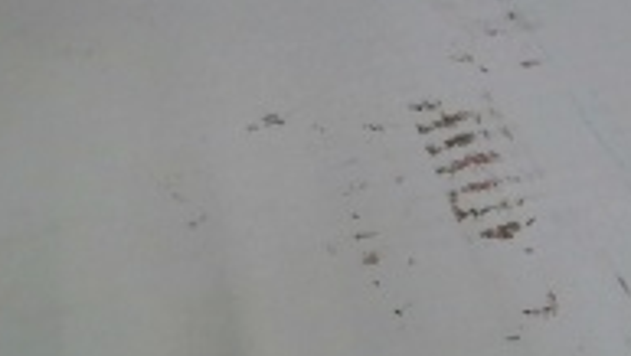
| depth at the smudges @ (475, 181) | 30.0 centimetres |
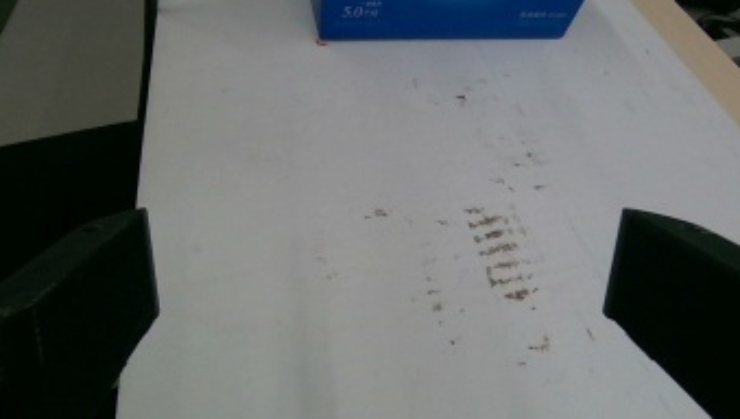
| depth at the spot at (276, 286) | 29.1 centimetres |
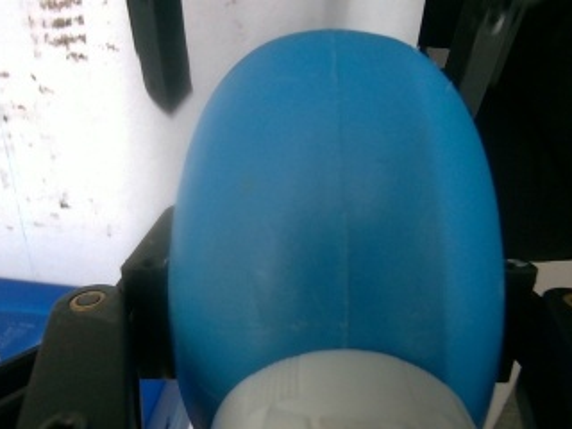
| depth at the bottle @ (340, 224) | 6.3 centimetres |
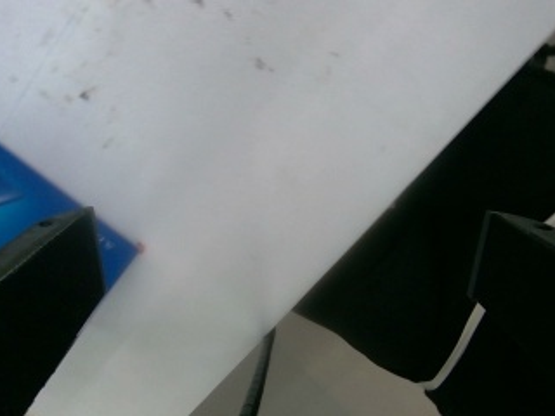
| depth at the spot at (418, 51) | 30.9 centimetres |
